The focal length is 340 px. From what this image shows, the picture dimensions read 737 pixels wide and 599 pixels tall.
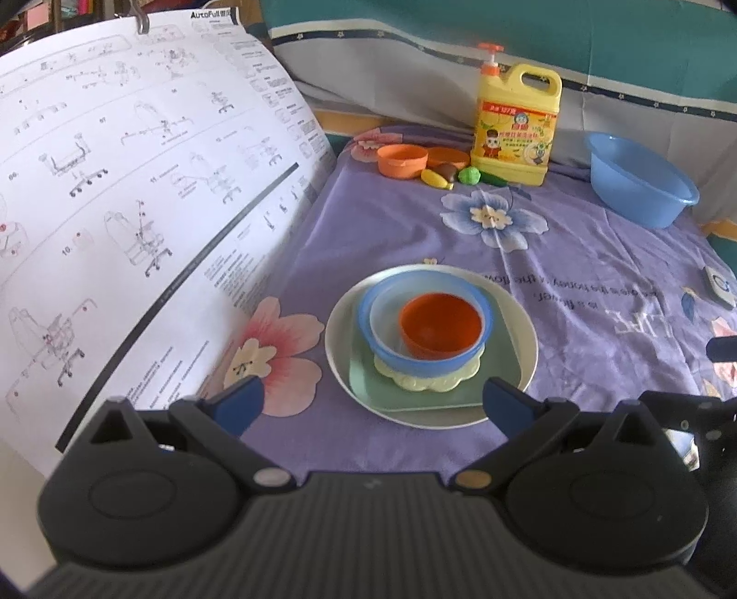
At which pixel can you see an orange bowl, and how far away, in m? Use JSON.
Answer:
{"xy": [440, 325], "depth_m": 0.274}

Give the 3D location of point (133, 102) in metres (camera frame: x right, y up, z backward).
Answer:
(-0.308, 0.250, -0.310)

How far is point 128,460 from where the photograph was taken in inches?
2.15

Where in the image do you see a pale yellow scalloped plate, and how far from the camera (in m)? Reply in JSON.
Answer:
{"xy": [415, 381], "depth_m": 0.260}

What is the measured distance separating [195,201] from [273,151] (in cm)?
20.4

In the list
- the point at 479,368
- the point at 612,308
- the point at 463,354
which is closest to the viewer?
the point at 463,354

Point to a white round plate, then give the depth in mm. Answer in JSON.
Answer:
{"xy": [523, 332], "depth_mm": 288}

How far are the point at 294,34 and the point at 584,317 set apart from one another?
778mm

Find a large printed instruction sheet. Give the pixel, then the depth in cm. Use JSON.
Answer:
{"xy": [138, 184], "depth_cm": 30.0}

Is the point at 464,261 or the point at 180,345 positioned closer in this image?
the point at 180,345

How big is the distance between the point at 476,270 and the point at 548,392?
0.568 ft

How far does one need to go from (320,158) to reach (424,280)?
0.483 meters

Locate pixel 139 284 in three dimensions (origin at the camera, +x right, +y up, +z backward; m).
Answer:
(-0.224, 0.010, -0.277)

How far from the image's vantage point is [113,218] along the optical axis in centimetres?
26.7

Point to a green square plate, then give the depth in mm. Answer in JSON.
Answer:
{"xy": [369, 383], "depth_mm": 270}

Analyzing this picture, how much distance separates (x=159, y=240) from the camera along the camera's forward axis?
307 mm

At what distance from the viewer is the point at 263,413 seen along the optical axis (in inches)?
10.45

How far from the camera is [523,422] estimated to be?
0.102m

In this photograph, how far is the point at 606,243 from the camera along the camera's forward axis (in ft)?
1.429

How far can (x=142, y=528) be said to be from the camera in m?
0.038

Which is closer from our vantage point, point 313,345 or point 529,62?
point 313,345

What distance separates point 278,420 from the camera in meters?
0.259
